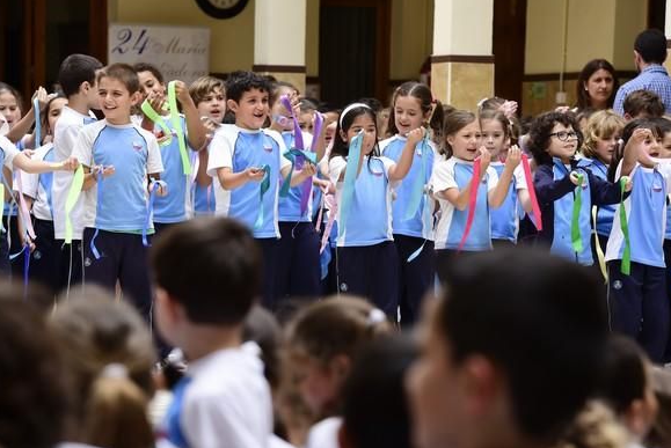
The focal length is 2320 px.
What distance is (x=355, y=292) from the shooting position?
13444 millimetres

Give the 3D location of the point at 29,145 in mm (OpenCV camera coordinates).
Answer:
(-2064, -532, 15637)

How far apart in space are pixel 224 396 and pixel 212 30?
925 inches

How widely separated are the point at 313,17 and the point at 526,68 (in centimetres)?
311

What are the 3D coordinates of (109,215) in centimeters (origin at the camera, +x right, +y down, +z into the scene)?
(-125, -5, 1287)

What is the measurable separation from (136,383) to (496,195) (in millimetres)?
8692

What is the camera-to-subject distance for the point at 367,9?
29.6m

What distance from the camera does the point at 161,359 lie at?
42.1 ft

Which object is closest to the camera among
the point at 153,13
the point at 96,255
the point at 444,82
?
the point at 96,255

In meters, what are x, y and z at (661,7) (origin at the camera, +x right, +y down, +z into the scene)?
(3.52, -2.34, 25.07)

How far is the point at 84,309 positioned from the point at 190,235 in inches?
12.5

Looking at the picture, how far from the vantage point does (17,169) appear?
13.9 metres

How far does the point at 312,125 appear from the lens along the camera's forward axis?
16.2 m

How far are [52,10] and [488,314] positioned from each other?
25669 mm

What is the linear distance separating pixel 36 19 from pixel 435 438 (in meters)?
25.5

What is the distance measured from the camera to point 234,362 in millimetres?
4745

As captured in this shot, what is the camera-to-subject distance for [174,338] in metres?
4.98

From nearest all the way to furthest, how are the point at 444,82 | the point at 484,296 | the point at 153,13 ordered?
the point at 484,296 < the point at 444,82 < the point at 153,13

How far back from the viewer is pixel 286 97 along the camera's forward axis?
47.9 feet

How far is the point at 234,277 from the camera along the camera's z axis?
4.92 meters

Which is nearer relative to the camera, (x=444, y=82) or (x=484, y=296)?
(x=484, y=296)

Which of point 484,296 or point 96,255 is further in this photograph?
point 96,255

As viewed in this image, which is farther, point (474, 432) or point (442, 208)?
point (442, 208)
